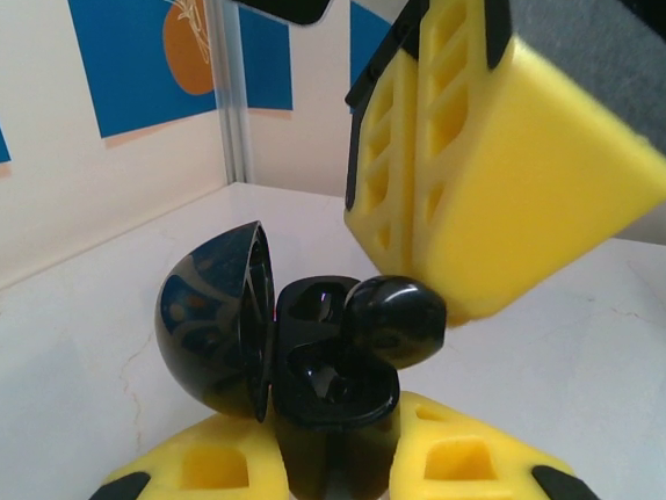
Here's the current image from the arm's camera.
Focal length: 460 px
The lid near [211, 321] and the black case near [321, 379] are 2.2 centimetres apart.
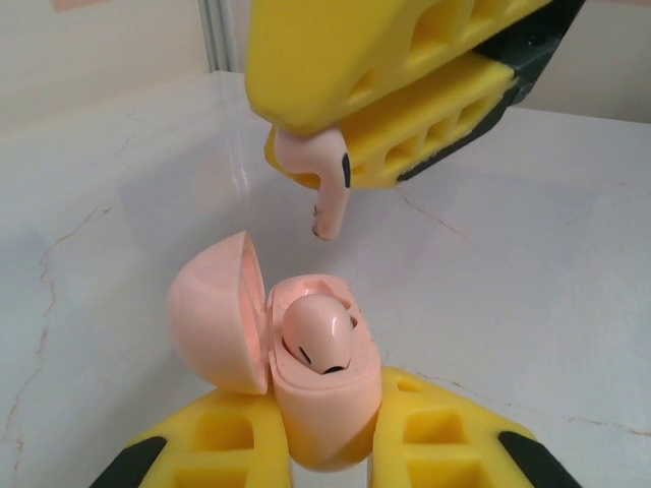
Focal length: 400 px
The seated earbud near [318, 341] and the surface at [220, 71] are 71.1 centimetres apart.
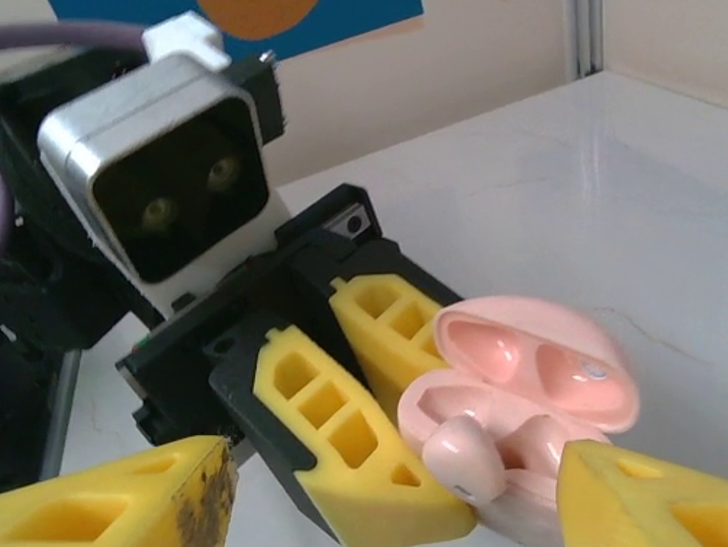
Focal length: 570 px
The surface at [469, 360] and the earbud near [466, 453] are 2.8 centimetres apart.
